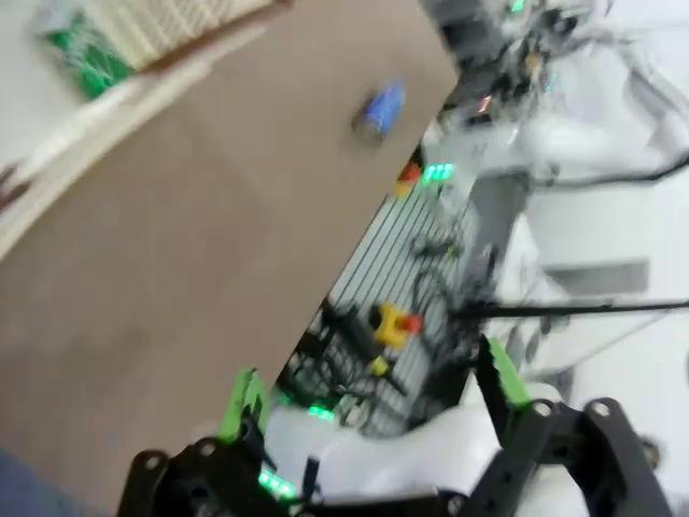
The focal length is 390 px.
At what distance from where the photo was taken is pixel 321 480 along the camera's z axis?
0.469 metres

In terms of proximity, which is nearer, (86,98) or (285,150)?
(86,98)

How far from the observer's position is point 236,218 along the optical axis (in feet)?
1.465

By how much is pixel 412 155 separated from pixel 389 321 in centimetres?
44.8

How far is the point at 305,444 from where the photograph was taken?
527mm

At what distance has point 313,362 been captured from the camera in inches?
25.91

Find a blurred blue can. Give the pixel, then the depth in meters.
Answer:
[379,108], 0.602 meters

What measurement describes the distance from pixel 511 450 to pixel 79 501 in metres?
0.410

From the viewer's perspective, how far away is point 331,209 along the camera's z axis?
567mm

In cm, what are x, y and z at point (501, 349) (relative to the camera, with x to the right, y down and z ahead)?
(5.5, 3.0, 12.8)

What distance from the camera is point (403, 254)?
92.6 cm

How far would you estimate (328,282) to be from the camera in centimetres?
55.3

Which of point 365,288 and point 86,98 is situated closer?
point 86,98

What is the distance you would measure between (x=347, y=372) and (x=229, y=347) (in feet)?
1.145

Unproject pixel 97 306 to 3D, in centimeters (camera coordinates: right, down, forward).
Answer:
(-23.6, 4.0, 32.0)

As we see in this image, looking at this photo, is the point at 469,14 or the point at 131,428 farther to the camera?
the point at 469,14

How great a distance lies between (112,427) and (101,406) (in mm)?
24

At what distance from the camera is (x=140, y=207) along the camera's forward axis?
359 millimetres
